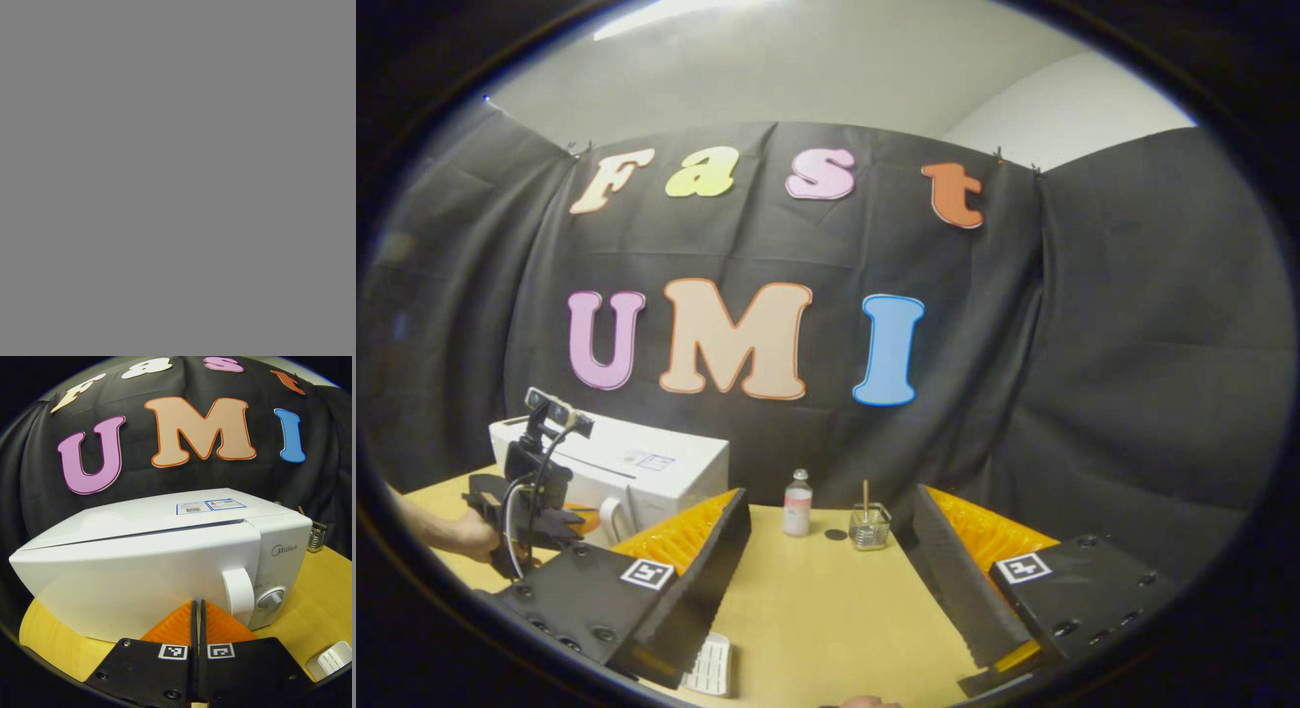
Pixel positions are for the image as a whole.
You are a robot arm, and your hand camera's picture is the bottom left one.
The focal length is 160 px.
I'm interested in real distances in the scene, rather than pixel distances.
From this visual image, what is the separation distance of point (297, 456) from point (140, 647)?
76.0cm

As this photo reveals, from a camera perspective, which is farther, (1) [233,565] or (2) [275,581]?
(2) [275,581]

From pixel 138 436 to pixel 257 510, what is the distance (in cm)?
46.6

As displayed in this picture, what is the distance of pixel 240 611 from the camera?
10.9 cm

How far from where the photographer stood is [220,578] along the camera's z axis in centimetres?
12.4

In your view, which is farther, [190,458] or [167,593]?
[190,458]

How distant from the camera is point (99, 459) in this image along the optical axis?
442 millimetres

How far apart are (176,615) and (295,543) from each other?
13.4cm

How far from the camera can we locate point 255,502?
192mm

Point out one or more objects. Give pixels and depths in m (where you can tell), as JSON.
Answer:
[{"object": "round knob", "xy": [271, 599], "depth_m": 0.146}, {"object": "wooden table", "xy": [340, 600]}, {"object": "white microwave oven", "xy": [158, 552], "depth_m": 0.114}, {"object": "small white slotted tray", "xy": [330, 659]}, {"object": "white handle", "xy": [238, 590], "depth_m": 0.109}]

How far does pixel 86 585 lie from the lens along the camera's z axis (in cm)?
12.9

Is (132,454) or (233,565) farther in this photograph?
(132,454)

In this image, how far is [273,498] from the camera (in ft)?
1.69

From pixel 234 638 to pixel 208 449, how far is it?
53.1 centimetres

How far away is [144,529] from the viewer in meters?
0.14

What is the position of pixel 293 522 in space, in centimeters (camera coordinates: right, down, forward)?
(10.8, -1.0, 11.4)

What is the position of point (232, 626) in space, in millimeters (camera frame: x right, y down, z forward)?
(38, 78, 88)

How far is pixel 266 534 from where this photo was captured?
114 millimetres
